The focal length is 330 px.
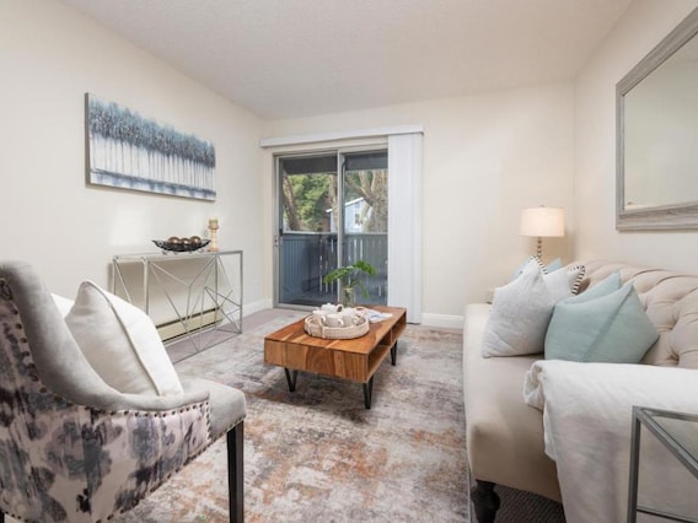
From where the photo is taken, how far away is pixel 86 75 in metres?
2.18

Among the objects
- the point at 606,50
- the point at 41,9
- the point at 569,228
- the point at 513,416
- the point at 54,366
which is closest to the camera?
the point at 54,366

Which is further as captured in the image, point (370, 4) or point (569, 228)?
point (569, 228)

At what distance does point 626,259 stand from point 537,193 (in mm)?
1362

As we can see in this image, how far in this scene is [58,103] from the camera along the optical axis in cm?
201

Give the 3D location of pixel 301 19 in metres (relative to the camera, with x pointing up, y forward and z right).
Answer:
(1.63, 2.24, -0.32)

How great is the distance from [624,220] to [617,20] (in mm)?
1381

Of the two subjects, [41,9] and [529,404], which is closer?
[529,404]

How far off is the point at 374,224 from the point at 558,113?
207 centimetres

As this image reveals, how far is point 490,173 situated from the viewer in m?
3.48

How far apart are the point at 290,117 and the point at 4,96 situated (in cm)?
281

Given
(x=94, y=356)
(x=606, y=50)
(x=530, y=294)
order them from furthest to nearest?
(x=606, y=50) → (x=530, y=294) → (x=94, y=356)

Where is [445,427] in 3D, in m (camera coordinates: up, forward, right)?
(-0.82, 1.68, 0.47)

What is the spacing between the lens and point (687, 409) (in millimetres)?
724

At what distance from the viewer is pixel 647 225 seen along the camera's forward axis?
6.22 ft

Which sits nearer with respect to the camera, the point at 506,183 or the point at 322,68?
the point at 322,68

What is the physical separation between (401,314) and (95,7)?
291 cm

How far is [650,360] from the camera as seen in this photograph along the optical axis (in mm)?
1105

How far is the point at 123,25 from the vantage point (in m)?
2.27

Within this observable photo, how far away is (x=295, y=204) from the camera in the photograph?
4366 millimetres

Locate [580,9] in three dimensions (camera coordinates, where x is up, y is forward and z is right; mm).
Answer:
(1620, 2228, 1478)

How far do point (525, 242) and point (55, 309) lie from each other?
12.0 feet

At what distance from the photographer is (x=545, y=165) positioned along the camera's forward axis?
3.32 m
